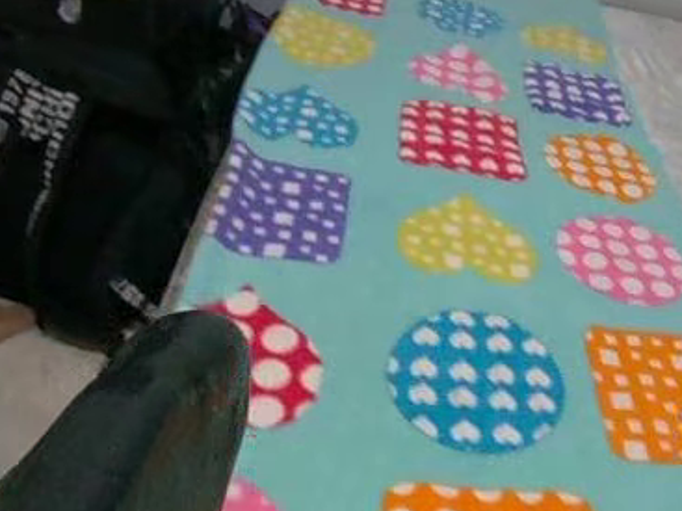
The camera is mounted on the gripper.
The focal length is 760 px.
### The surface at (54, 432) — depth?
73 mm

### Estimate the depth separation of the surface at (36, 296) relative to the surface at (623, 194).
300 mm

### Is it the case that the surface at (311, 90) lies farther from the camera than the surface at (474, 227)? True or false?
true

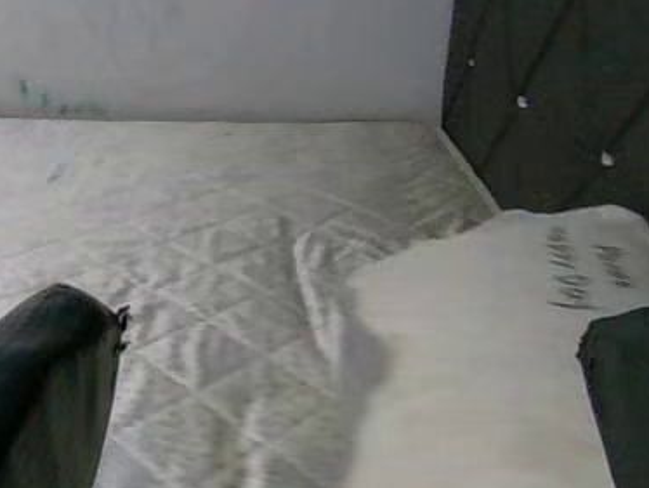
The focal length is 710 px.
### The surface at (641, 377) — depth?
89 mm

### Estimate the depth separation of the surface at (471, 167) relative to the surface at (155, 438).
604 mm

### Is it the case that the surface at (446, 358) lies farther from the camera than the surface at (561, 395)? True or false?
true

